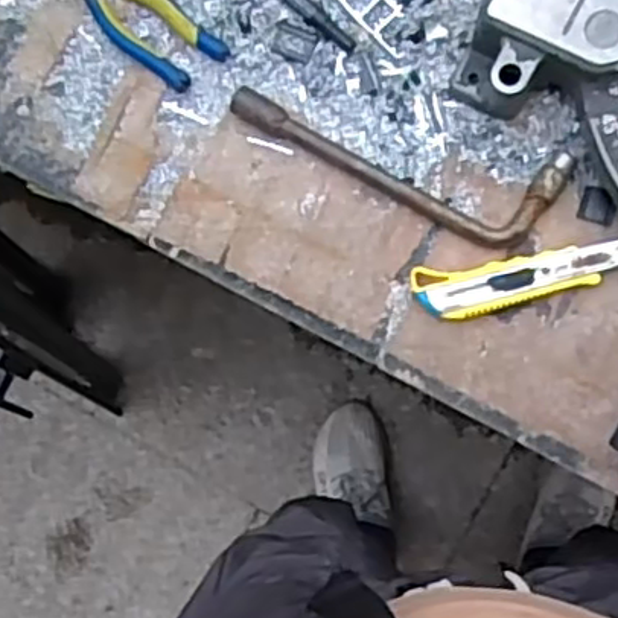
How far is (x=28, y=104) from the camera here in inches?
30.11

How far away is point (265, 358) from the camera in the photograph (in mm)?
1433

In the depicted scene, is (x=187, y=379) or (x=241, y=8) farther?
(x=187, y=379)

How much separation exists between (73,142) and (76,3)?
118 millimetres

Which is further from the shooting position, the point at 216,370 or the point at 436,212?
the point at 216,370

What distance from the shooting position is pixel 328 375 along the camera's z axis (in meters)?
1.409

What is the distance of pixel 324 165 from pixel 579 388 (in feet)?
0.846

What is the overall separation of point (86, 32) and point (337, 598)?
511mm

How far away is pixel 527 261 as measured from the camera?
0.684 m

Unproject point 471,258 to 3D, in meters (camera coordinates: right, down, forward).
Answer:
(0.122, -0.038, 0.703)

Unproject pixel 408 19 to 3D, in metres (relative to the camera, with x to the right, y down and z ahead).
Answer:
(0.077, -0.223, 0.729)

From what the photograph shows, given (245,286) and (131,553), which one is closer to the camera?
(245,286)

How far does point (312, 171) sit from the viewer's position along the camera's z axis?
2.411 ft

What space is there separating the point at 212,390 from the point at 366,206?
770 mm

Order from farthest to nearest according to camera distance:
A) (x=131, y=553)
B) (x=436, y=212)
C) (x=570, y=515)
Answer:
1. (x=131, y=553)
2. (x=570, y=515)
3. (x=436, y=212)

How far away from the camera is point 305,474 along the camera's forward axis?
1400 millimetres

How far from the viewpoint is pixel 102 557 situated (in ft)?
4.721

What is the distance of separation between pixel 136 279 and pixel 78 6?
727 millimetres

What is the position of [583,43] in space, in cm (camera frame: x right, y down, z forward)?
(18.4, -17.8, 63.6)

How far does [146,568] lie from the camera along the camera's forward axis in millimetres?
1429

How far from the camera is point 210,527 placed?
1428 mm

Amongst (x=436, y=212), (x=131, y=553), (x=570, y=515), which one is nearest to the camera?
(x=436, y=212)

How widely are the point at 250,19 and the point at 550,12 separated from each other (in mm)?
238
